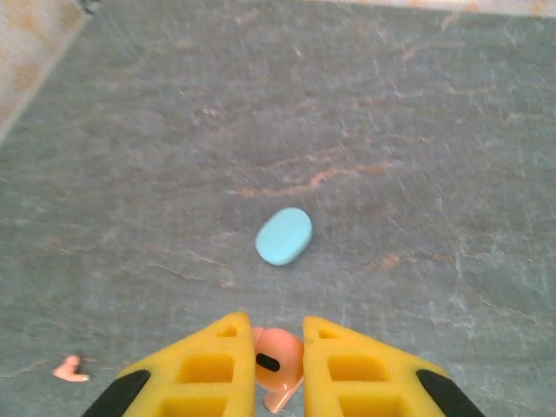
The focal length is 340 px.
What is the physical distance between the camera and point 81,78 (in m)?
0.503

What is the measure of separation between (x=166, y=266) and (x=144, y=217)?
2.66 inches

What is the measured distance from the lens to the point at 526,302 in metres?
0.288

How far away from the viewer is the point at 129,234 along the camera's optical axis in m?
0.382

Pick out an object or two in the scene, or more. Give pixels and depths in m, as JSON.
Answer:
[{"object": "pink earbud", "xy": [278, 360], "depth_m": 0.088}, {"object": "worktop", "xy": [391, 130], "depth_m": 0.377}]

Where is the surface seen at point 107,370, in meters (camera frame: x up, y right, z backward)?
(-0.160, -0.169, -0.327)

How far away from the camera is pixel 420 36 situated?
0.422 m

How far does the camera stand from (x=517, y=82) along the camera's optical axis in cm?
37.3

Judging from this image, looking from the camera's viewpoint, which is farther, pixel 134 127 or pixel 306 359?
pixel 134 127

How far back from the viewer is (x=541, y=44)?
0.387 meters

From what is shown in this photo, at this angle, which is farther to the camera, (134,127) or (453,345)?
(134,127)

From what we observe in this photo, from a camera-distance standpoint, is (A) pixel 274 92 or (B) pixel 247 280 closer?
(B) pixel 247 280

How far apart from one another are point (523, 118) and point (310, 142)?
0.226 meters

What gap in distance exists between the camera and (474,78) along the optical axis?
0.385 metres

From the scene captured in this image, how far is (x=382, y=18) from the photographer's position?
0.445m

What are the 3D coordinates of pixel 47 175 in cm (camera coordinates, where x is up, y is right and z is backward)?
(3.9, -30.5, -43.8)

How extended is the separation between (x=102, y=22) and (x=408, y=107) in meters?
0.504

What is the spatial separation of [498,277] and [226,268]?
25.4cm
